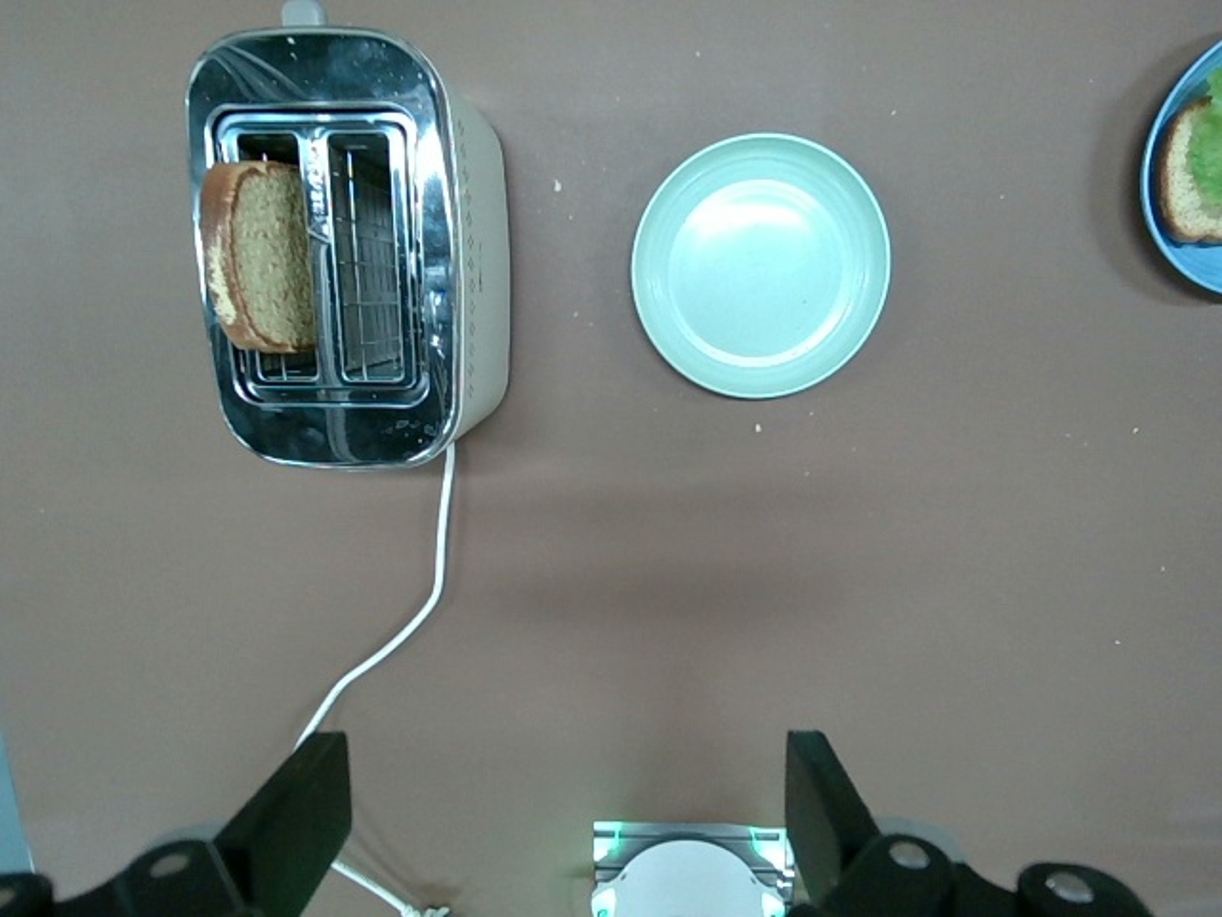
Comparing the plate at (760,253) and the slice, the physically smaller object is the slice.
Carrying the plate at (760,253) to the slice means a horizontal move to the left in the frame.
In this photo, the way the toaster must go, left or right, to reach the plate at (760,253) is right.
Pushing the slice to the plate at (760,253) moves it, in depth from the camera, farther
